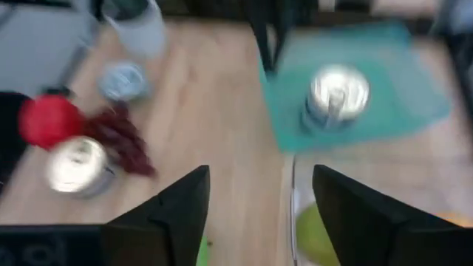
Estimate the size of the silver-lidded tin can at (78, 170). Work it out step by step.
Actual size ~ 8.7 cm
Edge pixels: (65, 142), (90, 195)
Size in pixels = sqrt((90 - 65)**2 + (195 - 142)**2) = 59 px
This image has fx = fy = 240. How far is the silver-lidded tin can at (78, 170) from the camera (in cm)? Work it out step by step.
Distance = focal length * actual size / size in pixels = 240 * 8.7 / 59 = 35.4 cm
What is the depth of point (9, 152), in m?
0.39
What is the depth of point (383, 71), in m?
0.44
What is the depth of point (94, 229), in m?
0.03
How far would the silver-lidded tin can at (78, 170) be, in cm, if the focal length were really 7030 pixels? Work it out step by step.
Distance = focal length * actual size / size in pixels = 7030 * 8.7 / 59 = 1036.6 cm
